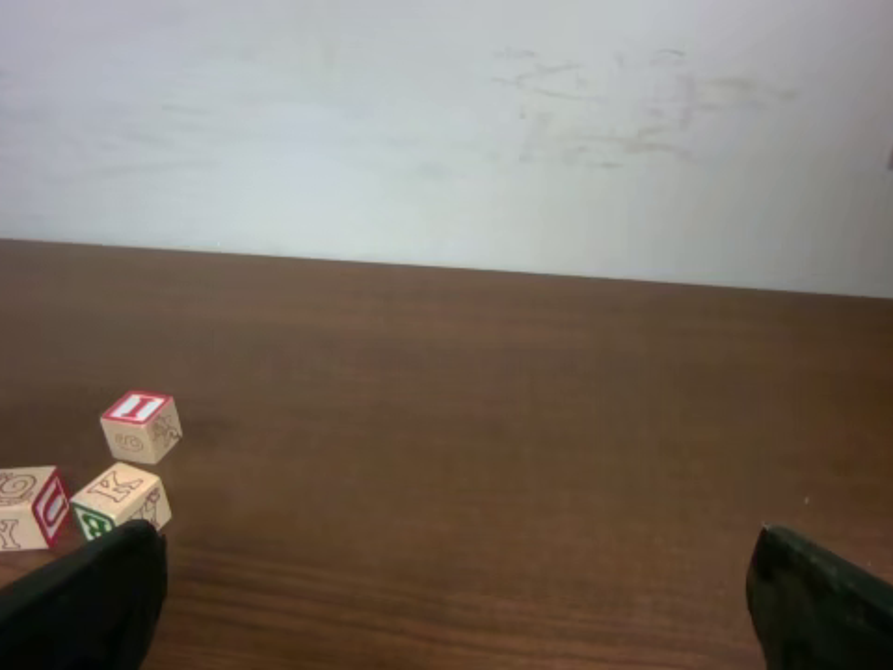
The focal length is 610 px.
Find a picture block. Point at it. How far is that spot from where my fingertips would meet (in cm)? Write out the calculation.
Where the fingertips would meet: pixel (453, 555), depth ≈ 9.5 cm
Picture block: pixel (19, 505), depth ≈ 28.6 cm
Forward = object depth − fingertip depth = 28.6 − 9.5 = 19.1 cm
Right of the fingertips ≈ -20.8 cm
Down from the fingertips ≈ 4.8 cm
Distance = √(forward² + right² + down²) = √(19.1² + (-20.8)² + 4.8²) = 28.6 cm
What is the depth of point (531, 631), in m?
0.271
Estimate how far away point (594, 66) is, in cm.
52.0
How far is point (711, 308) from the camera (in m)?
0.563
